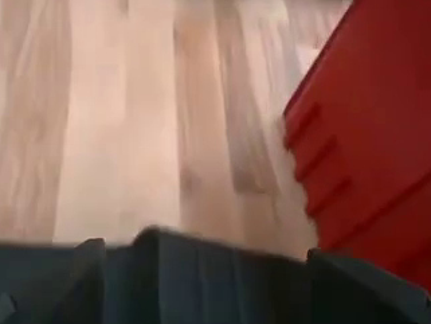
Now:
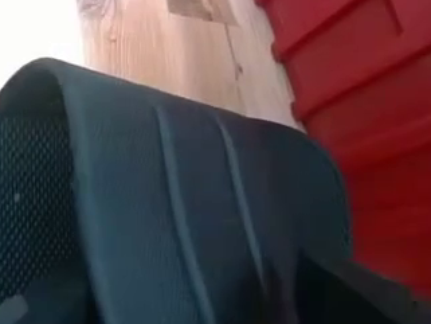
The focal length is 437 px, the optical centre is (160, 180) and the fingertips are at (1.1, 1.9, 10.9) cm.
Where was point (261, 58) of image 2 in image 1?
[296, 214]
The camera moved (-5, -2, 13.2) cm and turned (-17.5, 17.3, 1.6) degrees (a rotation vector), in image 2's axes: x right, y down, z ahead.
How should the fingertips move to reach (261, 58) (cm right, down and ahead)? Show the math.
Same point in image 1: (296, 214)
Lens distortion: small
With the camera's turn undone = (296, 214) rotated by (17.5, -17.3, -1.6) degrees = (159, 77)
Disparity in x = 159 - 261 = -102 px
Pixels from centre = 159 - 160 = -1 px
Depth = (focal length * move right - pixels from centre * move ahead) / disparity = (437 * (-5) - (-1) * 13.2) / (-102) = (-2185 - (-13.2)) / (-102) = -2171.8 / (-102) = 21.3 cm
Right of the camera = (x - centre x) * depth / focal length = (261 - 160) * 21.3 / 437 = 4.9 cm
Down from the camera = (y - centre y) * depth / focal length = (58 - 180) * 21.3 / 437 = -5.9 cm
Offset = (right, down, depth) - fingertips = (4.9, -5.9, 21.3) - (1.1, 1.9, 10.9) = (3.8, -7.8, 10.4) cm
Would closing now pinch that exact spot? no
